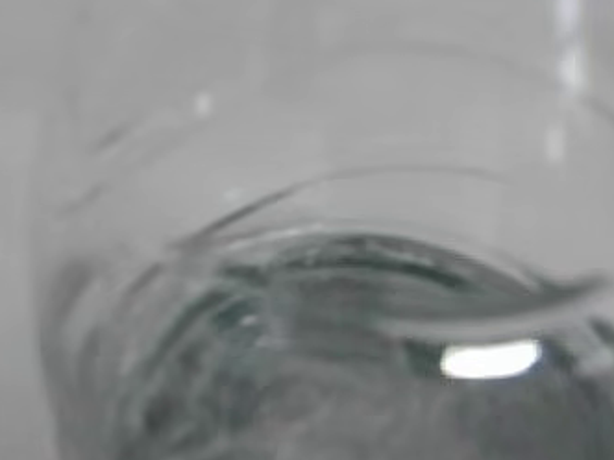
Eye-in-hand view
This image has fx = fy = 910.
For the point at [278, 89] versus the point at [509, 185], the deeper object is the point at [278, 89].
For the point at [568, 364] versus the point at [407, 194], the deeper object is the point at [407, 194].
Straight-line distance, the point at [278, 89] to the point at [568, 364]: 15 centimeters.
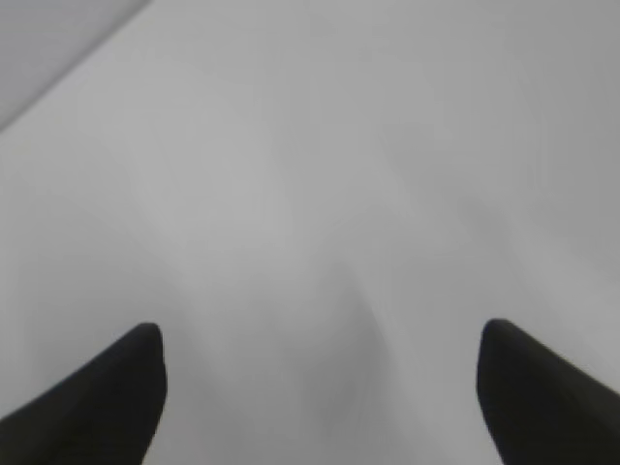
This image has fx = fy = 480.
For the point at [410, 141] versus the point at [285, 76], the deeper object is the point at [285, 76].
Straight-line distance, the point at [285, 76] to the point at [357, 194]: 9 centimeters.
